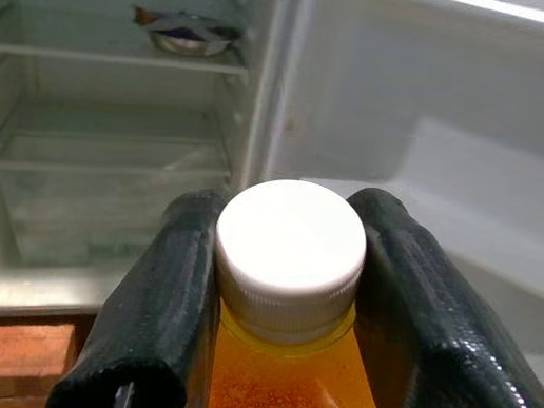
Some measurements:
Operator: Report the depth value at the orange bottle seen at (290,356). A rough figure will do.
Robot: I'd estimate 3 inches.
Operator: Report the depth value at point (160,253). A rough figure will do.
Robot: I'd estimate 3 inches.
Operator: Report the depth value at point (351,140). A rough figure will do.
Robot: I'd estimate 18 inches.
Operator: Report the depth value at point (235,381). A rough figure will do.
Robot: I'd estimate 3 inches.
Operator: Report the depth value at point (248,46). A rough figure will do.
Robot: I'd estimate 23 inches.
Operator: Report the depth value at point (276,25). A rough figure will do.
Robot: I'd estimate 19 inches.
